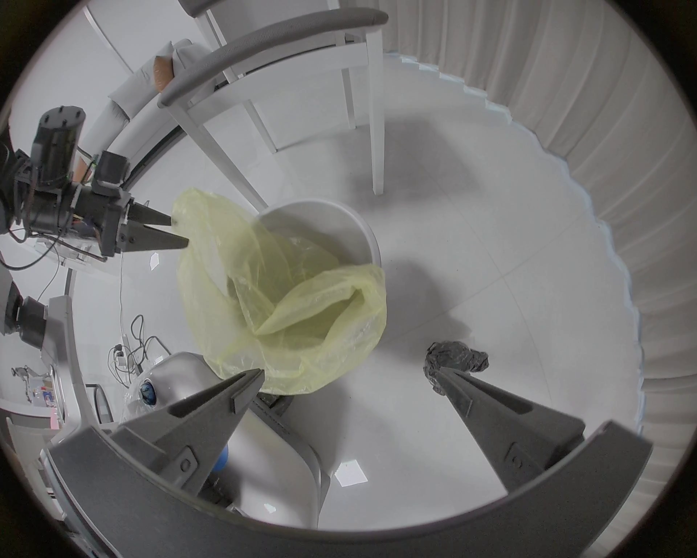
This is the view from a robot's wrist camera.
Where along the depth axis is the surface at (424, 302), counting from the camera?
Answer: 43.5 centimetres
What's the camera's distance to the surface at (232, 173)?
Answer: 34.0 centimetres
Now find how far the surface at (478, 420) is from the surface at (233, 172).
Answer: 51.0 centimetres
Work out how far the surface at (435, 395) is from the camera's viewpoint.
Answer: 37.5 centimetres
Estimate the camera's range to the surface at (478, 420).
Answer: 5.6 centimetres
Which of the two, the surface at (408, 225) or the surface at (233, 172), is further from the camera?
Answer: the surface at (408, 225)
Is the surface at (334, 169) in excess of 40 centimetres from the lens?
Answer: yes
